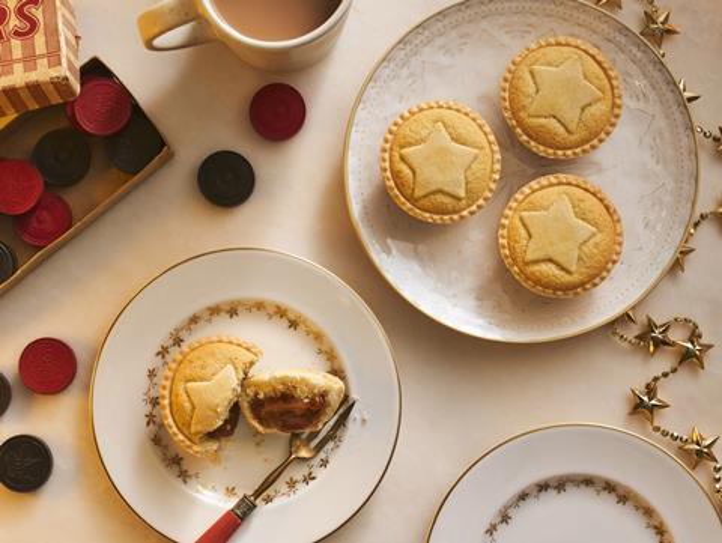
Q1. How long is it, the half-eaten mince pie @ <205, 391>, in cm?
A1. 6.3 centimeters.

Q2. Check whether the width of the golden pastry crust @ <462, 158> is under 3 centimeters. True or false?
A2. False.

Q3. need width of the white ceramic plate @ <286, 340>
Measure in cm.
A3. 16.4 centimeters.

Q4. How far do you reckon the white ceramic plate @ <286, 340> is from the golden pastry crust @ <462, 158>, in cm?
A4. 13.7 centimeters.

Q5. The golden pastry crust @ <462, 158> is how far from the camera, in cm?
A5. 72.8 centimeters.

